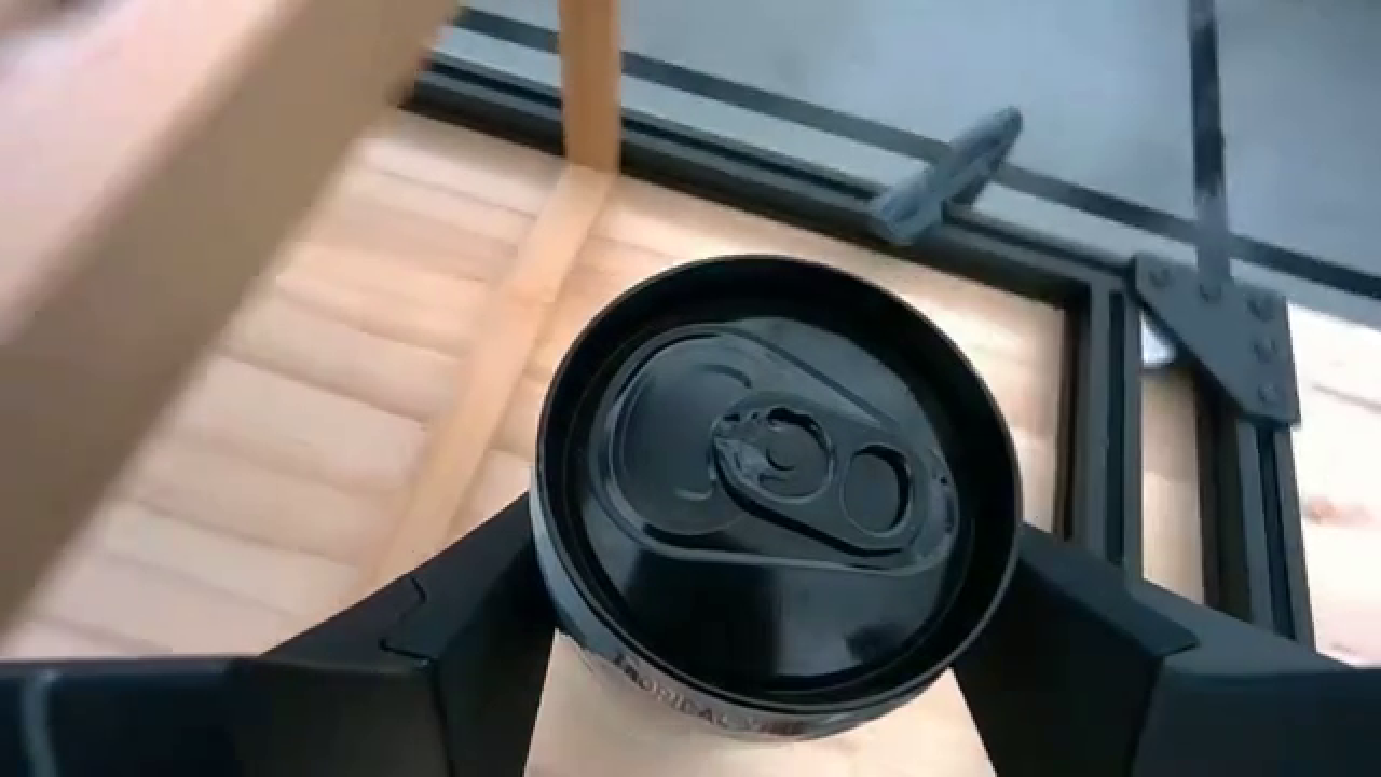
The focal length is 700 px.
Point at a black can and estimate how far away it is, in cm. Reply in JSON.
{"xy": [780, 486], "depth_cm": 8.1}
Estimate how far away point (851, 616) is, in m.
0.080
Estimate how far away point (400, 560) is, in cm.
22.0
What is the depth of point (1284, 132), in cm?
172.8
